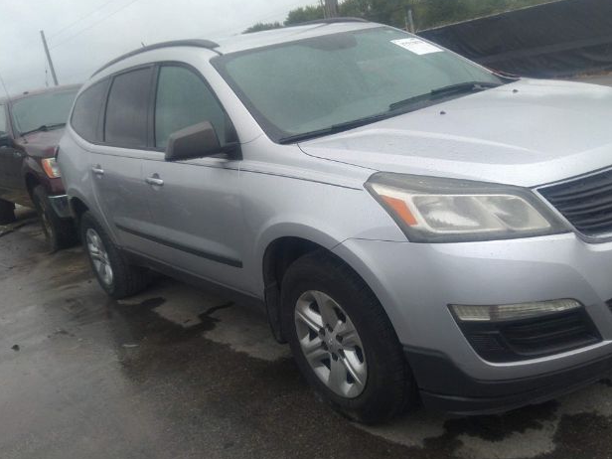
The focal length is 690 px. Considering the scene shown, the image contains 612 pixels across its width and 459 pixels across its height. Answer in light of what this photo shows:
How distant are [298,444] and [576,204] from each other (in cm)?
155

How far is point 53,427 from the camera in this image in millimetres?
3630

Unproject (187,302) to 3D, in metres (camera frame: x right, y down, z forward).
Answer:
(-0.91, 0.56, 5.31)

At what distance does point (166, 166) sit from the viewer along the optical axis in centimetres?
404

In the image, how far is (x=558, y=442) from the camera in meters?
2.66

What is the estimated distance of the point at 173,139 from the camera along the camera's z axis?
3.31 m

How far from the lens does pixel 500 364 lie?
8.00 ft

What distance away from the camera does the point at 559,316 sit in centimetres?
240

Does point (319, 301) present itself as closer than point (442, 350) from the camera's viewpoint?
No

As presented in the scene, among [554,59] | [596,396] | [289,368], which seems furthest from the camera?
[554,59]

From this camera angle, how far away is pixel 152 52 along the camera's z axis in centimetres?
448

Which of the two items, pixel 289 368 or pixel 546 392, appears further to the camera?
pixel 289 368

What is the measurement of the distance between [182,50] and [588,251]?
2683 mm

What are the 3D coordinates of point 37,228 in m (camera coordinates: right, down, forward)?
(-3.83, -0.02, 10.04)

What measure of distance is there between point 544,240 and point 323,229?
2.86 feet

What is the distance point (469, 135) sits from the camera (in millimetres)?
2859

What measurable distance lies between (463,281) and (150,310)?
3413 mm

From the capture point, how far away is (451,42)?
59.3 ft

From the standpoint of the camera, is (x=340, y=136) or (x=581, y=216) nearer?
(x=581, y=216)

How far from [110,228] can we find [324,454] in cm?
282

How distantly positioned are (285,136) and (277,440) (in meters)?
1.40

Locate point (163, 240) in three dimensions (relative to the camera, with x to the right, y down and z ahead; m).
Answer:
(-0.87, 0.07, 4.29)

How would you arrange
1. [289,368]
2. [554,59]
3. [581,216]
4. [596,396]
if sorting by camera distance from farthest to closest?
[554,59] > [289,368] > [596,396] > [581,216]
